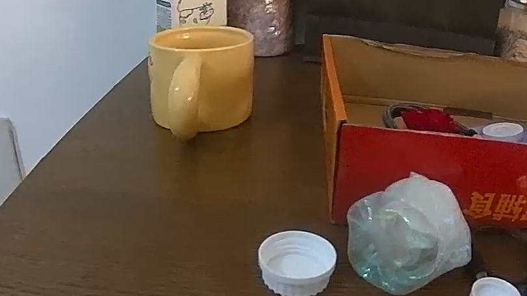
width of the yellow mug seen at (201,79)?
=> about 9.2 centimetres
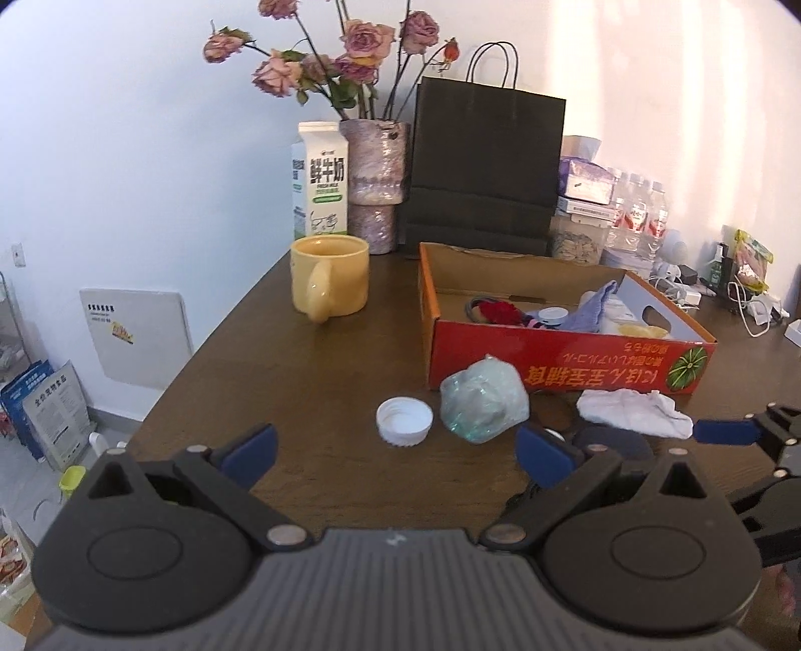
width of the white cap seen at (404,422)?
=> about 4.2 centimetres
